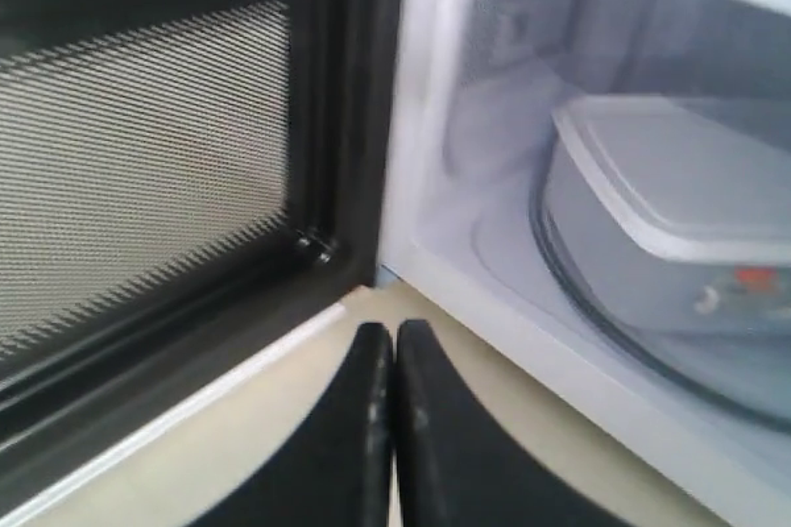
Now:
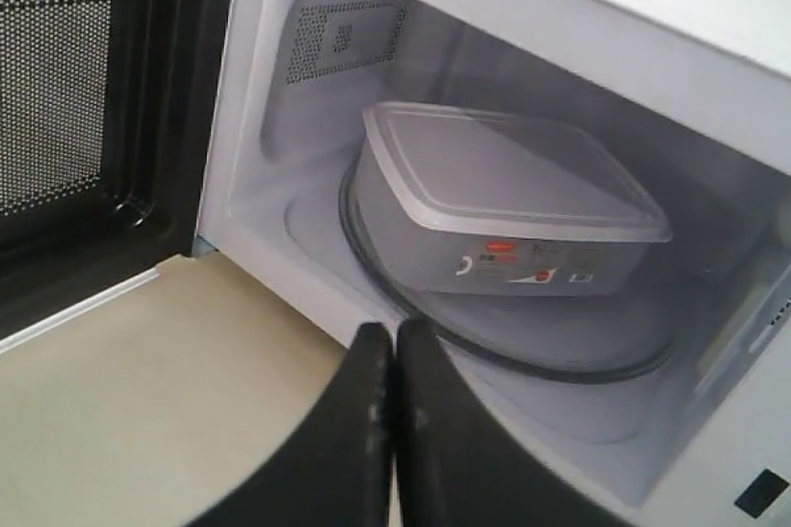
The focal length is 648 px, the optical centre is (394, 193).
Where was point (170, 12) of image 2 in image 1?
[346, 26]
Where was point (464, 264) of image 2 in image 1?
[707, 297]
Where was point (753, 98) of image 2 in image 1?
out of view
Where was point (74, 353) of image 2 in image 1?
[266, 403]
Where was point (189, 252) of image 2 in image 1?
[372, 282]
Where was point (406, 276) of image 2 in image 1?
[629, 310]
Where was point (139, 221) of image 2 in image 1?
[326, 259]
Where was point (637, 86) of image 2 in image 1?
out of view
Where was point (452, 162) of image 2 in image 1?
[676, 168]
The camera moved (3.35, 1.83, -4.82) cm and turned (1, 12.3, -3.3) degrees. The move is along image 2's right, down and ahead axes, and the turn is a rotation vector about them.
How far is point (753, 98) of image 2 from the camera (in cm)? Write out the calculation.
Same point in image 1: out of view, so can't triangulate
Depth by eye ~ 22.6 cm
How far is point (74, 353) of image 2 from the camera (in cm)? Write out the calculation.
Same point in image 1: (266, 403)
Lens distortion: small
With the camera's turn undone = (266, 403) rotated by (-1, -12.3, 3.3) degrees = (98, 419)
Disparity in y = 419 - 353 = 66 px
Pixels from centre = 419 - 193 = 226 px
Depth = (focal length * move down - pixels from centre * move ahead) / disparity = (648 * 1.83 - 226 * (-4.82)) / 66 = (1185.84 - (-1089.32)) / 66 = 2275.16 / 66 = 34.5 cm
